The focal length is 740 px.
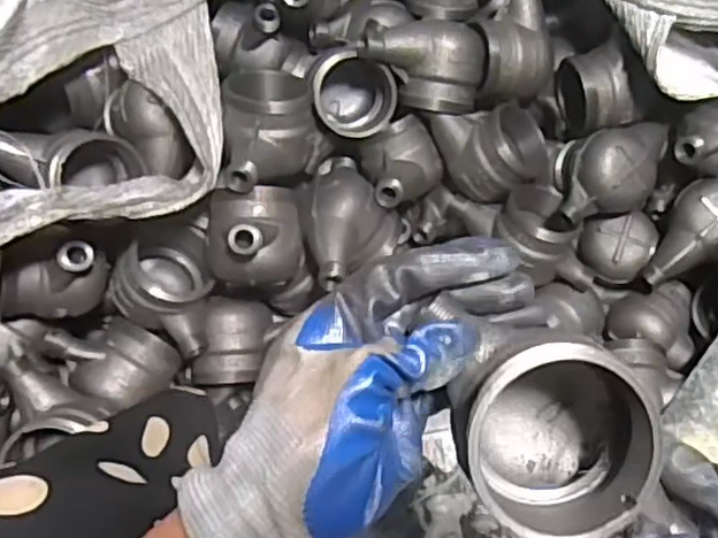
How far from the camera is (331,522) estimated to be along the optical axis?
288 millimetres

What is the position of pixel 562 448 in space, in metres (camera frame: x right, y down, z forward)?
(0.100, 0.088, 0.352)

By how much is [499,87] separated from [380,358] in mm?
493

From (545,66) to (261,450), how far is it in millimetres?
555

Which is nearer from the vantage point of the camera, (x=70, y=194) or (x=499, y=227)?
(x=70, y=194)

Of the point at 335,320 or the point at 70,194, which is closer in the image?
the point at 335,320

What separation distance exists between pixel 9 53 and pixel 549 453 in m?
0.51

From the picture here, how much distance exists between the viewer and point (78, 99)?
726 mm

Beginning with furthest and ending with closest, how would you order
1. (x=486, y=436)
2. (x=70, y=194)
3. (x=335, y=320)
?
(x=70, y=194) > (x=486, y=436) > (x=335, y=320)

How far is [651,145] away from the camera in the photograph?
0.69m

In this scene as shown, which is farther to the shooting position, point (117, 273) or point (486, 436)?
point (117, 273)

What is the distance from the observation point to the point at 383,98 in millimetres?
727

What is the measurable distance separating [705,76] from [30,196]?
1.831 ft

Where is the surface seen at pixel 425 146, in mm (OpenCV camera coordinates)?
(68, -120, 729)

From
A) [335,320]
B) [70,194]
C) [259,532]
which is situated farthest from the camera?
[70,194]

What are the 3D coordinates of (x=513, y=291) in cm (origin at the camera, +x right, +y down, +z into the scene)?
(7.0, 1.0, 32.7)

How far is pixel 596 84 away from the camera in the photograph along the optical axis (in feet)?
2.24

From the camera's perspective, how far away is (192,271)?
733 mm

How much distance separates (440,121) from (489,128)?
0.05 meters

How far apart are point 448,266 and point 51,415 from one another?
45.8cm

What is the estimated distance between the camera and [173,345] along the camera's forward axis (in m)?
0.72

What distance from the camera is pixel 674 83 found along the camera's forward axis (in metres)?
0.62

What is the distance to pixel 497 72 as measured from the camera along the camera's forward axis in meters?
0.70
